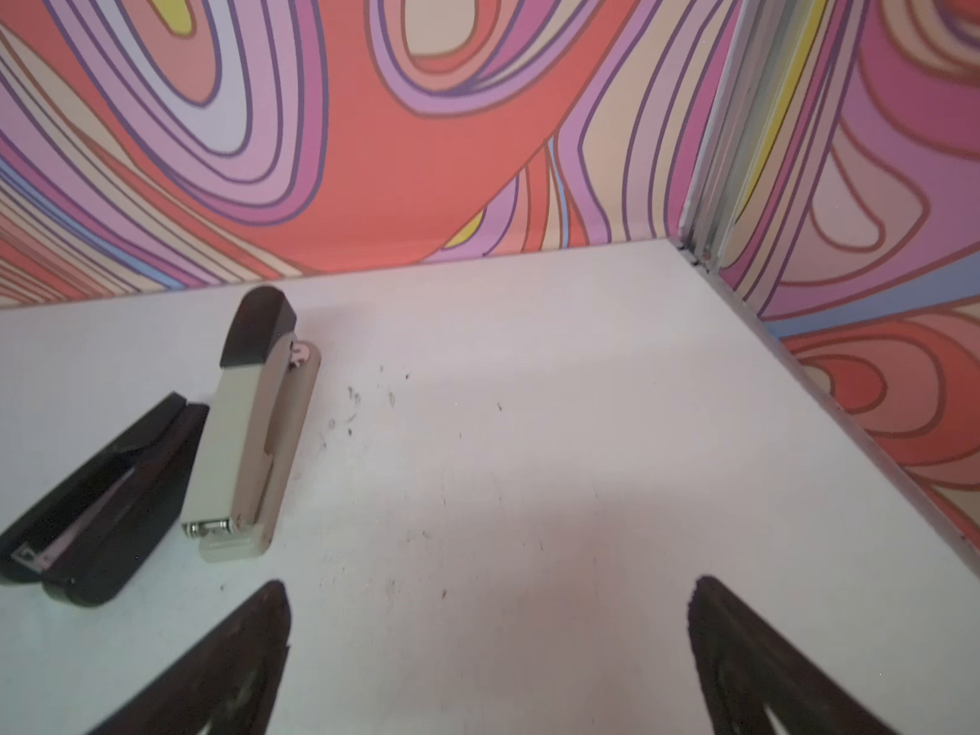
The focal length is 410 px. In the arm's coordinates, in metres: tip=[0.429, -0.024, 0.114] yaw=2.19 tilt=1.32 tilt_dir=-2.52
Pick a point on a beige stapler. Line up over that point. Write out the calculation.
Beige stapler: at (250, 440)
Where the gripper would land: (497, 717)
Error right in the picture: about -0.133 m
Error up in the picture: about 0.103 m
Picture right, in the arm's axes = (cos(yaw), sin(yaw)) = (cos(2.19), sin(2.19)) = (-0.580, 0.814)
Picture up, in the arm's axes = (-sin(yaw), cos(yaw)) = (-0.814, -0.580)
Move = error right * picture right + error up * picture up = -0.133 * (-0.580, 0.814) + 0.103 * (-0.814, -0.580) = (-0.007, -0.168) m
New position = tip + move = (0.429, -0.024) + (-0.007, -0.168) = (0.422, -0.192) m
Length of the move = sqrt((-0.007)^2 + (-0.168)^2) = 0.168 m
Lined up to begin with (within 0.02 m)? 0.168 >= 0.02, so no
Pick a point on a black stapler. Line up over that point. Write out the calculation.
Black stapler: at (97, 502)
Where the gripper would land: (497, 717)
Error right in the picture: about -0.207 m
Error up in the picture: about 0.076 m
Picture right, in the arm's axes = (cos(yaw), sin(yaw)) = (cos(2.19), sin(2.19)) = (-0.580, 0.814)
Picture up, in the arm's axes = (-sin(yaw), cos(yaw)) = (-0.814, -0.580)
Move = error right * picture right + error up * picture up = -0.207 * (-0.580, 0.814) + 0.076 * (-0.814, -0.580) = (0.058, -0.213) m
New position = tip + move = (0.429, -0.024) + (0.058, -0.213) = (0.487, -0.237) m
Length of the move = sqrt(0.058^2 + (-0.213)^2) = 0.221 m
Lined up to begin with (within 0.02 m)? 0.221 >= 0.02, so no
